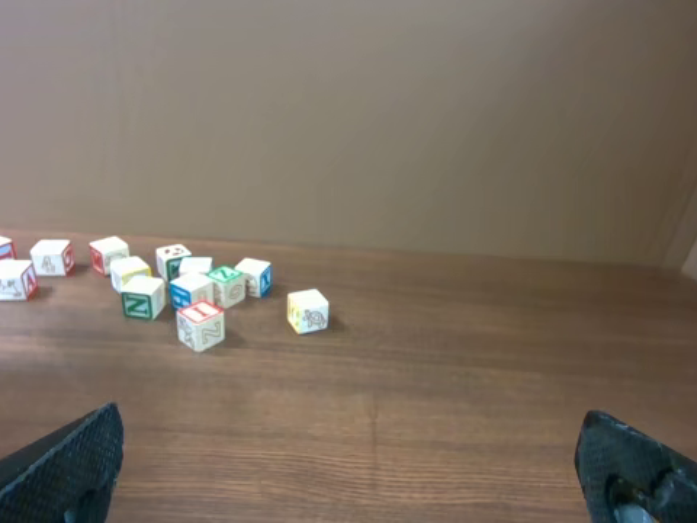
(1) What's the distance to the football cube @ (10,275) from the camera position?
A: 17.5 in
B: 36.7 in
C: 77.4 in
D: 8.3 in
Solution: A
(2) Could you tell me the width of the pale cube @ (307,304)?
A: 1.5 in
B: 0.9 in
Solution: A
